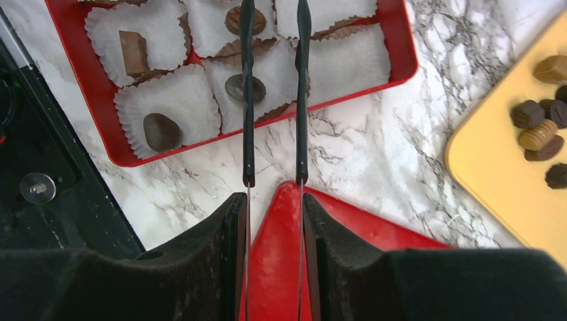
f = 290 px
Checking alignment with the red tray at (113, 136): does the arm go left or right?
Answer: Compared with the jaws, the red tray at (113, 136) is off to the left.
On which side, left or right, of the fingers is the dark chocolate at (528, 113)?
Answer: With the gripper as reference, the dark chocolate at (528, 113) sits to the right.
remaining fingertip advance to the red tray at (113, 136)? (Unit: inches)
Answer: The red tray at (113, 136) lies ahead of the gripper tips, along the gripper axis, by 3 inches.
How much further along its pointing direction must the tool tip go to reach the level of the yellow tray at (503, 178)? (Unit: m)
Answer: Moving straight along its axis, the tool tip reaches the level of the yellow tray at (503, 178) after 0.10 meters.
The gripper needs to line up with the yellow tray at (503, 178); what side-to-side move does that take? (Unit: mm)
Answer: The lateral offset of the yellow tray at (503, 178) from the gripper fingertips is 241 millimeters to the right.
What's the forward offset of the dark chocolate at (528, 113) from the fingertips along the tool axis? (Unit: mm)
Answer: Moving straight along its axis, the tool tip reaches the level of the dark chocolate at (528, 113) after 135 millimeters.
